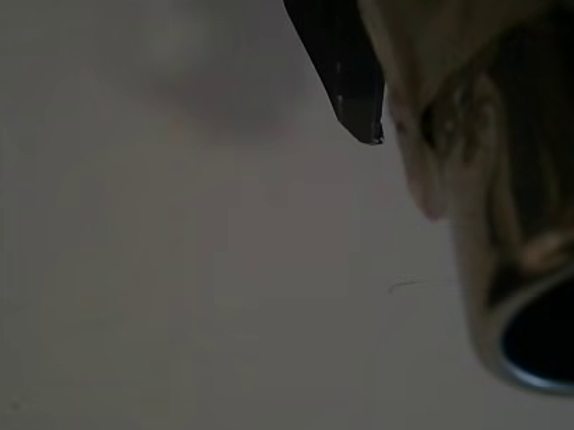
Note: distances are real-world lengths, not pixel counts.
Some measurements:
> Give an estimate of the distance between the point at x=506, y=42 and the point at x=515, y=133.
0.8 centimeters.
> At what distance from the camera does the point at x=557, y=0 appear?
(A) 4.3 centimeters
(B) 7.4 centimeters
A
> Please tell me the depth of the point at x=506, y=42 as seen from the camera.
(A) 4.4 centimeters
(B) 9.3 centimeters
A
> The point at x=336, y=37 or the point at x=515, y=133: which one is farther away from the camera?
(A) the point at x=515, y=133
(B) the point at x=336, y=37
B
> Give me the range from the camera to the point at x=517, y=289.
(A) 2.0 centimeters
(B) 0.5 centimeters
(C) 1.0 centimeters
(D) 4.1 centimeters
D
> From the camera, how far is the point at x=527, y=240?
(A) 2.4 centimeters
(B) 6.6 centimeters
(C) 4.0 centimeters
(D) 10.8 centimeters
C
